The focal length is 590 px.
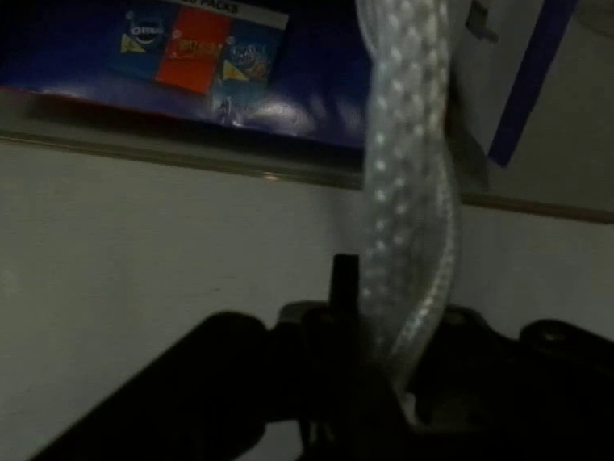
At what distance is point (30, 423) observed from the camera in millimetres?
231

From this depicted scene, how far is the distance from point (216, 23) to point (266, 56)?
3.1cm

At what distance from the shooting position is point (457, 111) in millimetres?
314

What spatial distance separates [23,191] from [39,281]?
5.5 cm

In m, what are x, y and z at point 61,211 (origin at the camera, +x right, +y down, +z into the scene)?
(-0.122, -0.010, 0.285)

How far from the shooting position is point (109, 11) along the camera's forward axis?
29.3 cm

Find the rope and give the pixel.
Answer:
(407,81)

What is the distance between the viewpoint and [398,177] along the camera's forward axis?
5.05 inches

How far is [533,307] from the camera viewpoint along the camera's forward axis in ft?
0.90

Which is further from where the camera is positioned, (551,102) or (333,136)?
(551,102)

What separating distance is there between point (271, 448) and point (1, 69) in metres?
0.22

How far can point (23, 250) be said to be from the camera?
0.892 feet

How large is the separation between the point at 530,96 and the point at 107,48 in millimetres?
200

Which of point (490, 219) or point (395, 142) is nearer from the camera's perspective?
point (395, 142)

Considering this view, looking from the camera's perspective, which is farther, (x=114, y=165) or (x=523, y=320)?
(x=114, y=165)

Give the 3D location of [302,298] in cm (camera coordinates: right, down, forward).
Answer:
(-0.2, 3.1, 27.1)

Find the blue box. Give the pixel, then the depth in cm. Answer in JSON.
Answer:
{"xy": [327, 101], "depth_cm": 28.6}

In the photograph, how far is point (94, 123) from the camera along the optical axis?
0.32 metres

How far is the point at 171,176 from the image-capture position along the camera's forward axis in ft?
0.99
